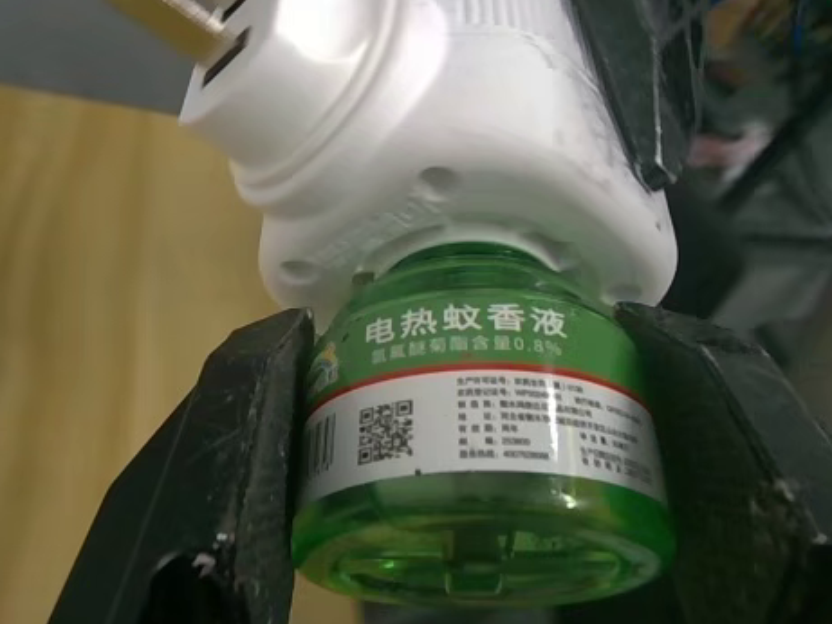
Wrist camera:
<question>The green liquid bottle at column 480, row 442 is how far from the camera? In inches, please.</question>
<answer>Maybe 2.6 in.</answer>
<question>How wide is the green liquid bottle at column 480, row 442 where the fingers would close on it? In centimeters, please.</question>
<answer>I'd estimate 3.7 cm.</answer>
